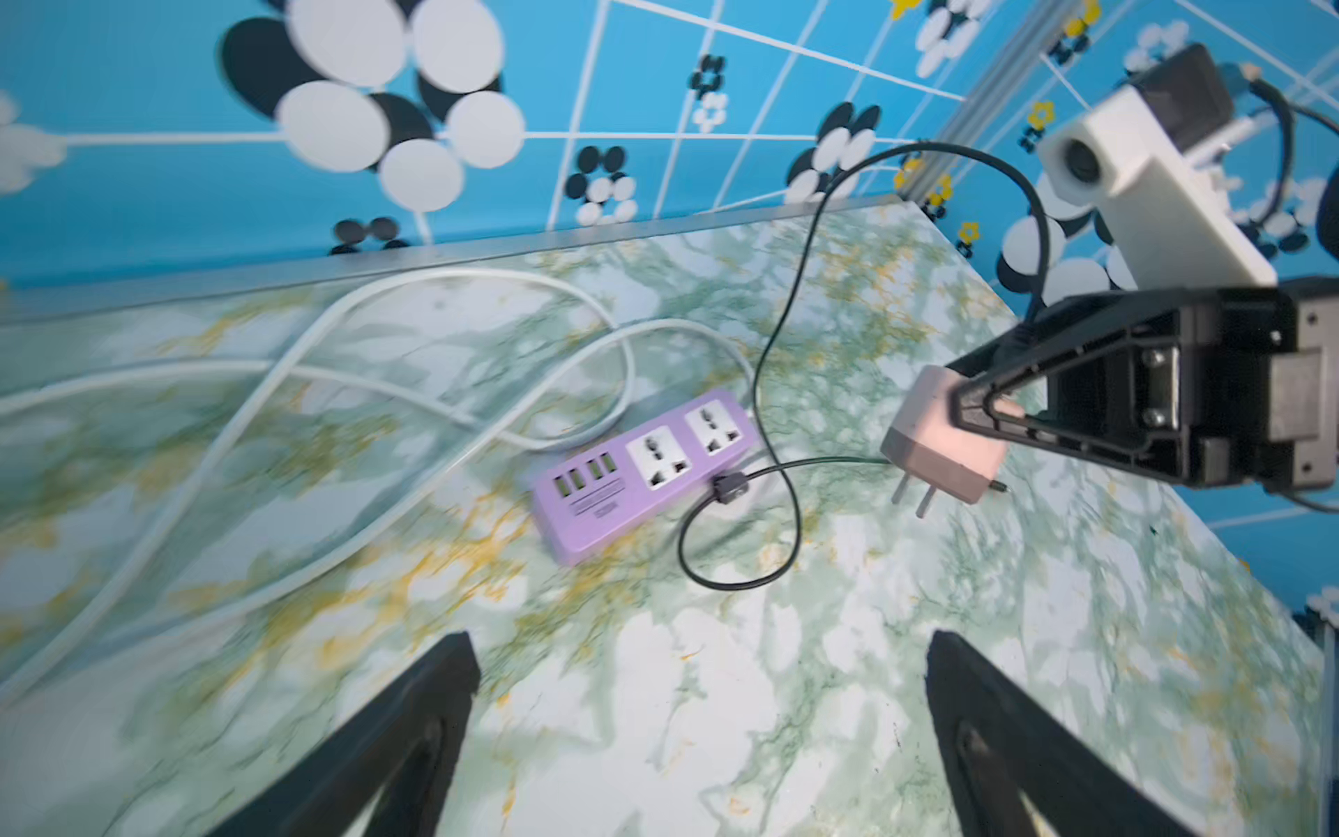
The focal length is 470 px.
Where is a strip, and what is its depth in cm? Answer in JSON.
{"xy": [637, 471], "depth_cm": 30.9}
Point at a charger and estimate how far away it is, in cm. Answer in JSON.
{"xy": [942, 448], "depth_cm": 20.2}
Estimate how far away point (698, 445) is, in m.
0.336
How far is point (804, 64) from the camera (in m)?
0.476
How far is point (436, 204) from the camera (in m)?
0.375
